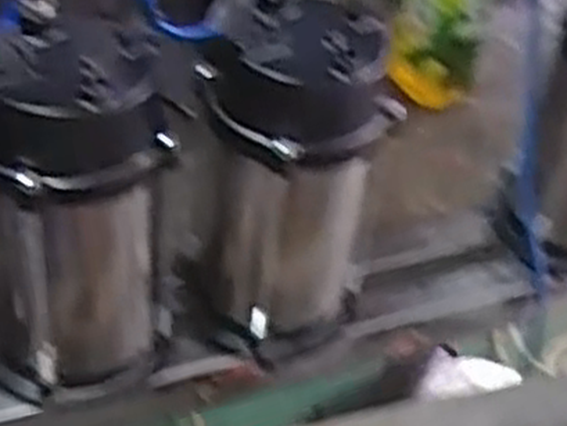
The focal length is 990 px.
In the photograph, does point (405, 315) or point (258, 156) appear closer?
point (258, 156)

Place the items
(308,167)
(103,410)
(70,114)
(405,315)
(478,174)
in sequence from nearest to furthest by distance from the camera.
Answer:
(70,114) → (308,167) → (103,410) → (405,315) → (478,174)

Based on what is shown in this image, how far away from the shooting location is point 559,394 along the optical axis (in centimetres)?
76.0

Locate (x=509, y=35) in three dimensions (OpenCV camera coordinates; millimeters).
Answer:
(271, -212, 1191)

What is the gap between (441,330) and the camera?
0.83 meters

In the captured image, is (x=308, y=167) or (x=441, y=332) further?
(x=441, y=332)

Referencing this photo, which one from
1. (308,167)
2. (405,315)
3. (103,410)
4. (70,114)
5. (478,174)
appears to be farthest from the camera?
(478,174)

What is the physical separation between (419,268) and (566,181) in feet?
0.48

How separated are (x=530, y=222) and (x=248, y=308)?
10.45 inches

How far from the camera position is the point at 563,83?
815 mm

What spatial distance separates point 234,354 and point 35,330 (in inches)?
6.11

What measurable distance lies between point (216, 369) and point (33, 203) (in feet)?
0.76

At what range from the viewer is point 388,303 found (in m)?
0.81

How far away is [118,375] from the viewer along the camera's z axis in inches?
28.46

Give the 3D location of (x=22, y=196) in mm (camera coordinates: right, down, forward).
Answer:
(-154, -10, 590)

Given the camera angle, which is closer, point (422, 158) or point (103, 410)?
point (103, 410)

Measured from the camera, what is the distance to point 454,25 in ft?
3.13

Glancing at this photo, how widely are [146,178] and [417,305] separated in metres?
0.29

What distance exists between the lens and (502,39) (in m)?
1.19

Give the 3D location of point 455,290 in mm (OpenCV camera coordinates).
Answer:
(145, 66, 836)

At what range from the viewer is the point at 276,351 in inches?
29.78

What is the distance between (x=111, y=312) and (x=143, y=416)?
8.5 centimetres

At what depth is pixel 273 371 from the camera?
0.76m
